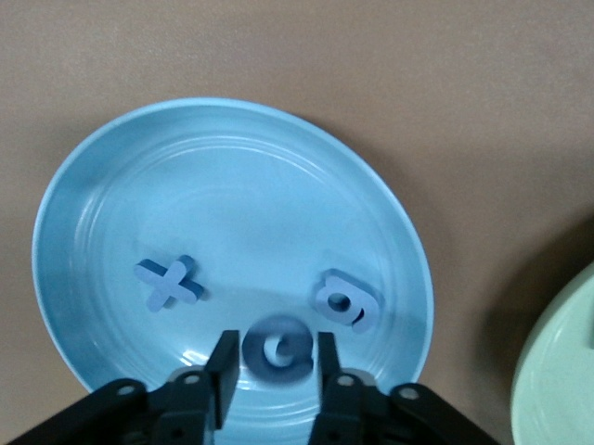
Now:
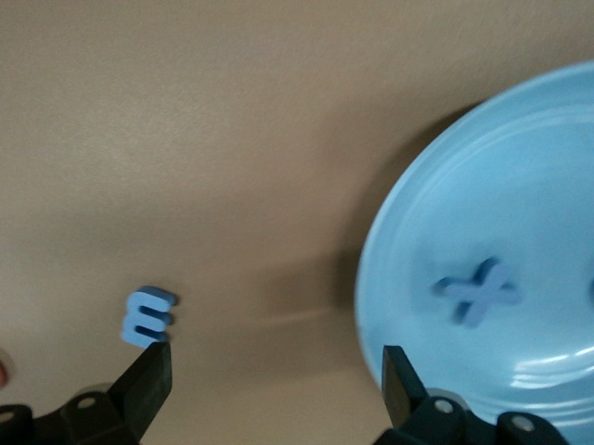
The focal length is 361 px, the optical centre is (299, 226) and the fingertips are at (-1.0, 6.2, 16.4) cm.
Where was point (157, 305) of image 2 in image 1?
out of view
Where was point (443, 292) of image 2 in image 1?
[135, 270]
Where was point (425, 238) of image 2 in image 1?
[133, 216]
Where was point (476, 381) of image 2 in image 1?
[158, 355]
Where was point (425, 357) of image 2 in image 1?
[127, 324]
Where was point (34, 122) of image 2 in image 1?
out of view
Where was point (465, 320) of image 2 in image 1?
[148, 302]
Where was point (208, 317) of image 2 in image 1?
out of view
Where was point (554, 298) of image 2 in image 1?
[232, 310]
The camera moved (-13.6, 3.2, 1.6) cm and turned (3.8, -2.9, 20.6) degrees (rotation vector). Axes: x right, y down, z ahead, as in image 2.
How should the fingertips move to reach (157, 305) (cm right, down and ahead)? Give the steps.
Same point in image 1: out of view, so can't triangulate
Estimated depth: about 20.2 cm
Right of the camera = (x - centre x) * depth / focal length = (157 - 299) * 20.2 / 361 = -7.9 cm
Down from the camera = (y - centre y) * depth / focal length = (305 - 226) * 20.2 / 361 = 4.4 cm
Offset = (right, down, depth) - fingertips = (-7.9, 4.4, 20.2) - (-1.0, 6.2, 16.4) = (-6.9, -1.8, 3.8) cm
Would the fingertips close on that exact spot? no
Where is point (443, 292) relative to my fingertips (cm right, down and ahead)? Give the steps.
Same point in image 1: (135, 270)
Lens distortion: small
Corrected for the turn = (135, 270) rotated by (-3.8, 2.9, -20.6) degrees = (184, 345)
Parallax in x = 184 - 443 = -259 px
Pixels from centre = 184 - 299 = -115 px
Depth = (focal length * move right - pixels from centre * move ahead) / parallax = (361 * (-13.6) - (-115) * 1.6) / (-259) = (-4909.6 - (-184)) / (-259) = -4725.6 / (-259) = 18.2 cm
Right of the camera = (x - centre x) * depth / focal length = (443 - 299) * 18.2 / 361 = 7.3 cm
Down from the camera = (y - centre y) * depth / focal length = (292 - 226) * 18.2 / 361 = 3.3 cm
Offset = (right, down, depth) - fingertips = (7.3, 3.3, 18.2) - (-1.0, 6.2, 16.4) = (8.3, -2.9, 1.8) cm
Would the fingertips close on that exact spot? no
